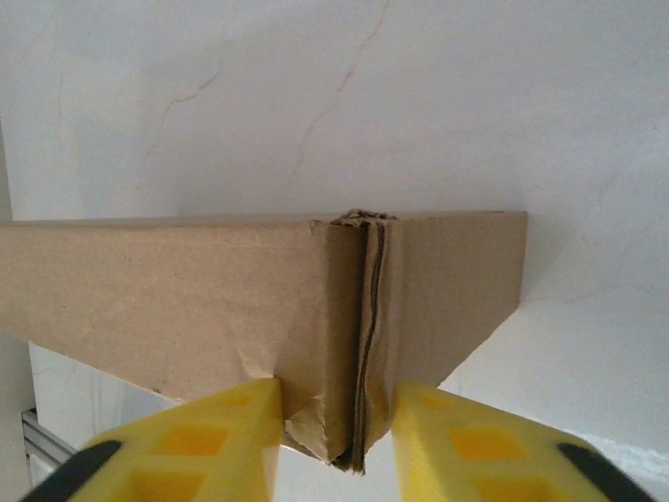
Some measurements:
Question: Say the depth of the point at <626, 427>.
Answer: 18.7 cm

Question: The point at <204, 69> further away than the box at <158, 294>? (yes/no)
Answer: yes

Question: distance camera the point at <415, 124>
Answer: 22.9 cm

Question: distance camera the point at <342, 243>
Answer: 7.9 cm

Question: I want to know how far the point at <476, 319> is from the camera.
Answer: 15.1 cm

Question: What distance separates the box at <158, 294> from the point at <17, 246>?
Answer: 10.9 cm

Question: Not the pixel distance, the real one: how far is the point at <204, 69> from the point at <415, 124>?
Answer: 19.1 cm

